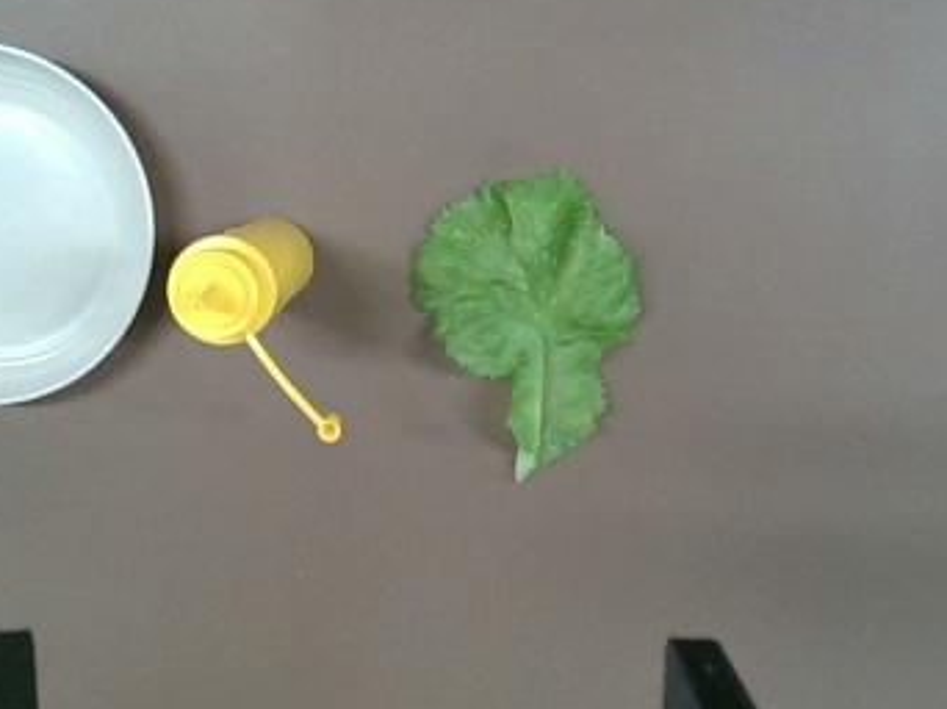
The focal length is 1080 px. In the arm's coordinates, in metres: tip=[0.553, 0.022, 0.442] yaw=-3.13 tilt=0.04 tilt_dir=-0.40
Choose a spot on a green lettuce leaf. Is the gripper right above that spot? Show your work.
Green lettuce leaf: pixel (524, 283)
Where the gripper would land: (429, 301)
Error right in the image ≈ 0.053 m
Error up in the image ≈ 0.010 m
Image right, in the arm's axes = (cos(yaw), sin(yaw)) = (cos(-3.13), sin(-3.13)) = (-1.000, -0.012)
Image up, in the arm's axes = (-sin(yaw), cos(yaw)) = (0.012, -1.000)
Move = error right · image right + error up · image up = 0.053 · (-1.000, -0.012) + 0.010 · (0.012, -1.000) = (-0.053, -0.011) m
Target = tip + move = (0.553, 0.022) + (-0.053, -0.011) = (0.500, 0.011) m
Length of the move = √((-0.053)² + (-0.011)²) = 0.054 m
Lined up (within 0.02 m)? 0.054 ≥ 0.02, so no
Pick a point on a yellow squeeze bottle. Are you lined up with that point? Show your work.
Yellow squeeze bottle: pixel (231, 283)
Where the gripper would land: (429, 301)
Error right in the image ≈ -0.079 m
Error up in the image ≈ 0.027 m
Image right, in the arm's axes = (cos(yaw), sin(yaw)) = (cos(-3.13), sin(-3.13)) = (-1.000, -0.012)
Image up, in the arm's axes = (-sin(yaw), cos(yaw)) = (0.012, -1.000)
Move = error right · image right + error up · image up = -0.079 · (-1.000, -0.012) + 0.027 · (0.012, -1.000) = (0.079, -0.026) m
Target = tip + move = (0.553, 0.022) + (0.079, -0.026) = (0.632, -0.004) m
Length of the move = √(0.079² + (-0.026)²) = 0.083 m
Lined up (within 0.02 m)? 0.083 ≥ 0.02, so no
